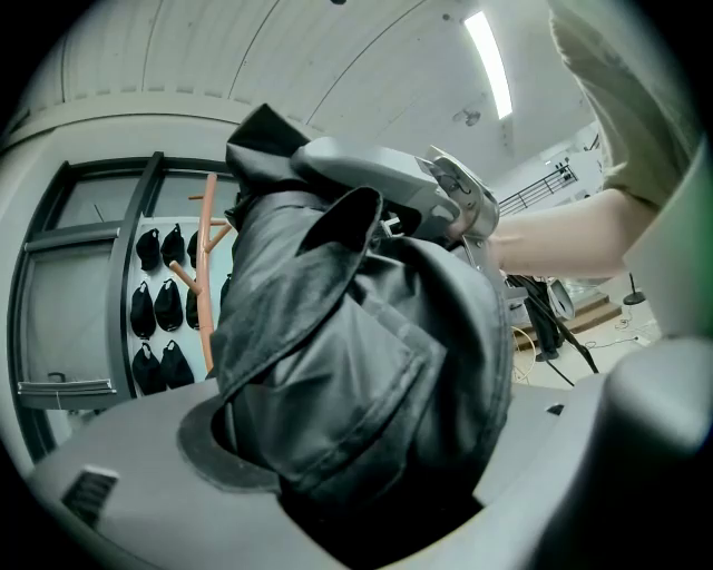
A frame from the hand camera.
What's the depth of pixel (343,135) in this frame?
Pixel (343,135) sits about 136.8 centimetres away.
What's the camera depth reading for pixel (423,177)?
Roughly 8.1 centimetres from the viewpoint.
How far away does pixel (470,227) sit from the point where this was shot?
I'd say 10.1 centimetres.
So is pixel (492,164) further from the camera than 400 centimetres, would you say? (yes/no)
No.
